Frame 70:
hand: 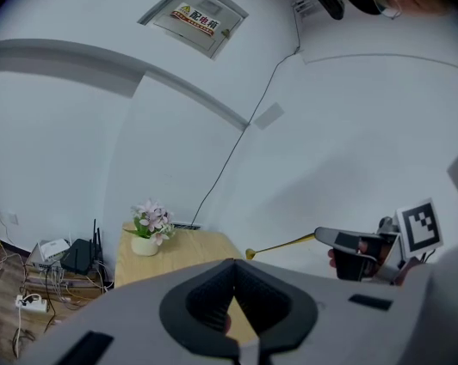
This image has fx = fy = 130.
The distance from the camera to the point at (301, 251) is 470 mm.
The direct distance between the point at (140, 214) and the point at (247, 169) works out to 667 mm.
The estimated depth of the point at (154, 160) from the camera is 638 mm.
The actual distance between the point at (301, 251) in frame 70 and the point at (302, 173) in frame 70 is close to 359 mm.
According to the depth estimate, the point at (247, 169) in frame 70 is 866 mm from the camera.
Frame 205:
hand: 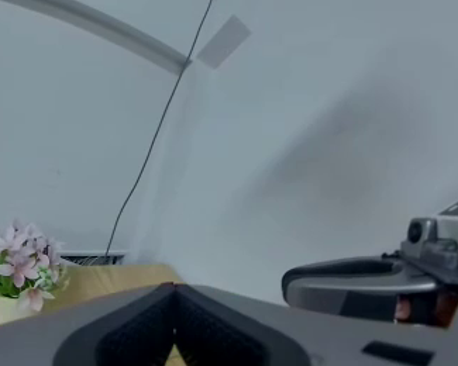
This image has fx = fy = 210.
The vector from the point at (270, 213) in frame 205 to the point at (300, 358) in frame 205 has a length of 526 mm.
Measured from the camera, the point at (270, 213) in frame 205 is 571 mm away.
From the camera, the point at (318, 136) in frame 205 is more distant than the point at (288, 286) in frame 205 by 368 mm.
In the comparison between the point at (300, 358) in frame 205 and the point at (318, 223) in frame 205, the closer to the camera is the point at (300, 358) in frame 205.
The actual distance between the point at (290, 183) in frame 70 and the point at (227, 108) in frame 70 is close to 546 mm.
